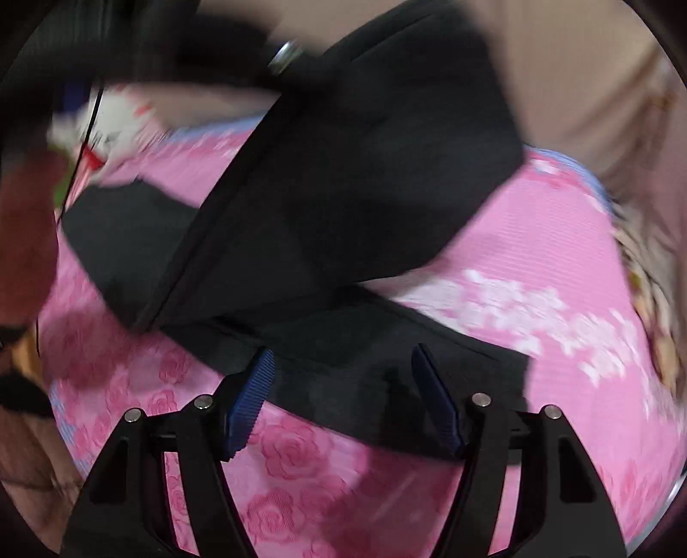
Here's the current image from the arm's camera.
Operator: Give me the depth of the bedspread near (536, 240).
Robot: The bedspread near (536, 240) sits about 7.4 in away.
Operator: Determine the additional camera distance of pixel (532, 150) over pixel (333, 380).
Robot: by 5.8 in
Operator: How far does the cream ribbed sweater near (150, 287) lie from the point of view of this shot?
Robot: I'd need a view that shows the cream ribbed sweater, and this one doesn't.
